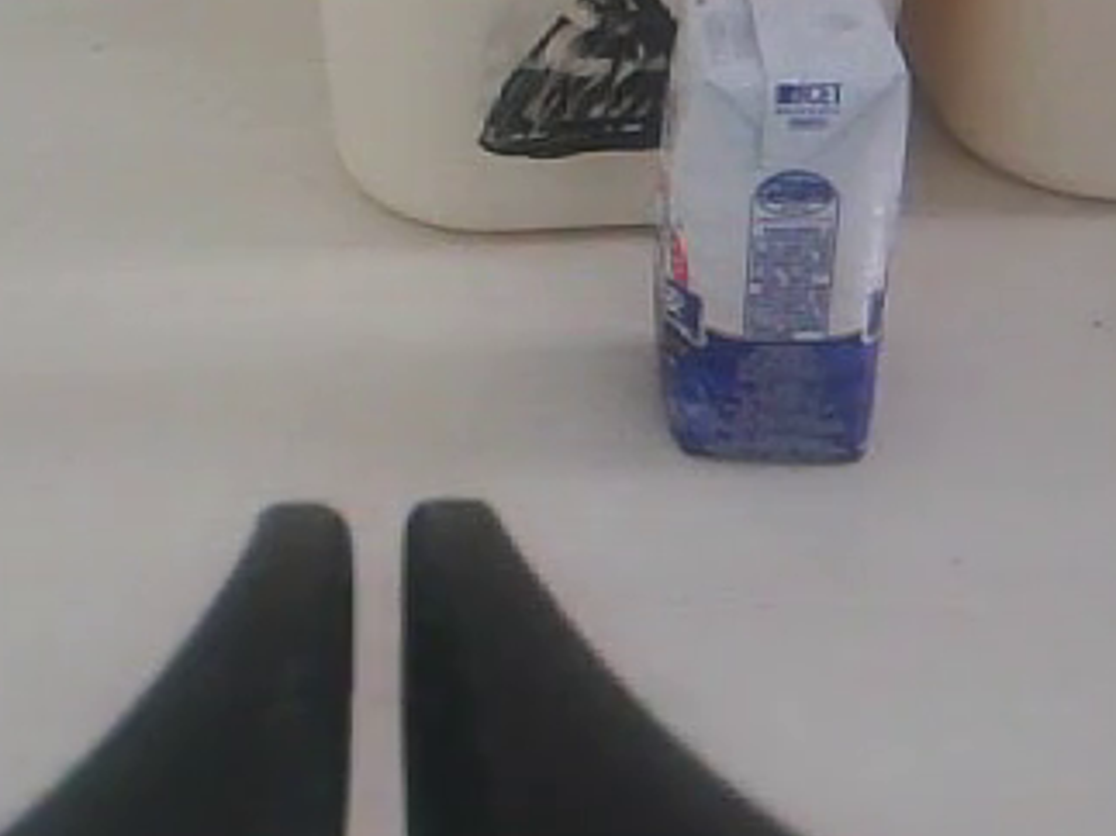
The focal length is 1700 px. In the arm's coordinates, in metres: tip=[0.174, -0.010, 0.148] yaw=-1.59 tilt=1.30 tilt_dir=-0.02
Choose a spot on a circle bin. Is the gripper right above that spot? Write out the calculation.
Circle bin: pixel (495, 57)
Where the gripper would land: below the picture
Error right in the picture ≈ 0.027 m
Error up in the picture ≈ 0.310 m
Picture right, in the arm's axes = (cos(yaw), sin(yaw)) = (cos(-1.59), sin(-1.59)) = (-0.019, -1.000)
Picture up, in the arm's axes = (-sin(yaw), cos(yaw)) = (1.000, -0.019)
Move = error right * picture right + error up * picture up = 0.027 * (-0.019, -1.000) + 0.310 * (1.000, -0.019) = (0.309, -0.033) m
Goal = tip + move = (0.174, -0.010) + (0.309, -0.033) = (0.483, -0.043) m
Distance to move = sqrt(0.309^2 + (-0.033)^2) = 0.311 m
Lined up (within 0.02 m)? 0.311 >= 0.02, so no
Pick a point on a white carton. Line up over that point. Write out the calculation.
White carton: pixel (786, 91)
Where the gripper would land: below the picture
Error right in the picture ≈ 0.080 m
Error up in the picture ≈ 0.218 m
Picture right, in the arm's axes = (cos(yaw), sin(yaw)) = (cos(-1.59), sin(-1.59)) = (-0.019, -1.000)
Picture up, in the arm's axes = (-sin(yaw), cos(yaw)) = (1.000, -0.019)
Move = error right * picture right + error up * picture up = 0.080 * (-0.019, -1.000) + 0.218 * (1.000, -0.019) = (0.216, -0.084) m
Goal = tip + move = (0.174, -0.010) + (0.216, -0.084) = (0.390, -0.094) m
Distance to move = sqrt(0.216^2 + (-0.084)^2) = 0.232 m
Lined up to begin with (within 0.02 m)? 0.232 >= 0.02, so no
